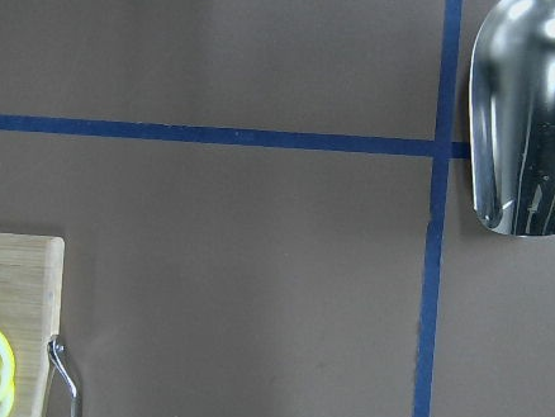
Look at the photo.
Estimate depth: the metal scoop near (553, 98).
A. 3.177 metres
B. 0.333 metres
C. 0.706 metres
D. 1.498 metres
B
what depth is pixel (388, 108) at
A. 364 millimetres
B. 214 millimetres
A
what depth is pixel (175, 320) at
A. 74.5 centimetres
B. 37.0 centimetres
B
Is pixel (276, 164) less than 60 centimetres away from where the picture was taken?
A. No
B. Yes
B
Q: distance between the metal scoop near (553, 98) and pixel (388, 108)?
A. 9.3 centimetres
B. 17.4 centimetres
A
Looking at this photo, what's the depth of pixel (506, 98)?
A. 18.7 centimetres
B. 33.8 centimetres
B
